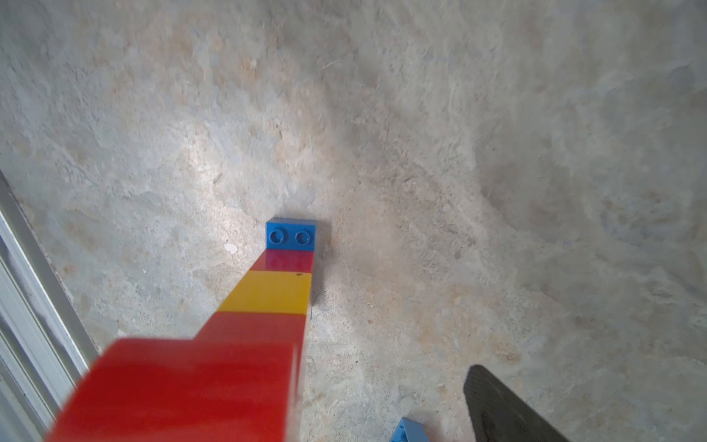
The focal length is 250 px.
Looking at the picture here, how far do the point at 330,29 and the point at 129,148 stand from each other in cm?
15.1

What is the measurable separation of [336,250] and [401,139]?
0.280 feet

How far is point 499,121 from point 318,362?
0.21m

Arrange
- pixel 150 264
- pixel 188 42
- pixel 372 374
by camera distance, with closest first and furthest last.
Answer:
pixel 188 42, pixel 150 264, pixel 372 374

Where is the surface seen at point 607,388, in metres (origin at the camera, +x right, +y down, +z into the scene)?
(0.233, 0.127, 0.218)

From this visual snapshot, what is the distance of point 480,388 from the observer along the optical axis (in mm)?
84

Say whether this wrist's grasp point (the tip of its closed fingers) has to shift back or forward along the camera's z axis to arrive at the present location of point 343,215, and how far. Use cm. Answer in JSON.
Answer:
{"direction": "forward", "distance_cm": 8.3}

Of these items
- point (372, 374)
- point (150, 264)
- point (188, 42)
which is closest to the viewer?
point (188, 42)

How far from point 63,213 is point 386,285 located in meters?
0.24

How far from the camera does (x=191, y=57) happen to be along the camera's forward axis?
0.512 ft

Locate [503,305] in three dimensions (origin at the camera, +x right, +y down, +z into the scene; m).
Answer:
(0.128, 0.053, 0.197)

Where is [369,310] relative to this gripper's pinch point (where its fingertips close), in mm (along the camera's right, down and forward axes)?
(20, 6, 99)

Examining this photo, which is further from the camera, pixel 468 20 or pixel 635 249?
pixel 635 249

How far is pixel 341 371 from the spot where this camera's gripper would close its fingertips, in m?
0.12

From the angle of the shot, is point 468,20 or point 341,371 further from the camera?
point 341,371

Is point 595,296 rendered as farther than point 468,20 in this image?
Yes

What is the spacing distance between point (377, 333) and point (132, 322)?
192 millimetres

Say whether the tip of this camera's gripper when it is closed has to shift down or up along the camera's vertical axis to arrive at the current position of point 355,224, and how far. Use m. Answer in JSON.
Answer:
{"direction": "up", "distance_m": 0.057}

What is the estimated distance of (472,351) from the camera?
20.5 centimetres

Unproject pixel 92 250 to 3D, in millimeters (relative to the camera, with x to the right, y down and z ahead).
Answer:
(-182, 11, 180)

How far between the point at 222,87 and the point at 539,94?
210 millimetres

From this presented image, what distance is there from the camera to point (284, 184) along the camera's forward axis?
0.17 meters

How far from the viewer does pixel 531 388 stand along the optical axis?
215 mm

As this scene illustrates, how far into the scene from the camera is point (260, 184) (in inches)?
6.81

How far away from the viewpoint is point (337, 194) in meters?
0.17

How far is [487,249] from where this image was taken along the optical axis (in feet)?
0.61

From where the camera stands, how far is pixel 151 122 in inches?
6.43
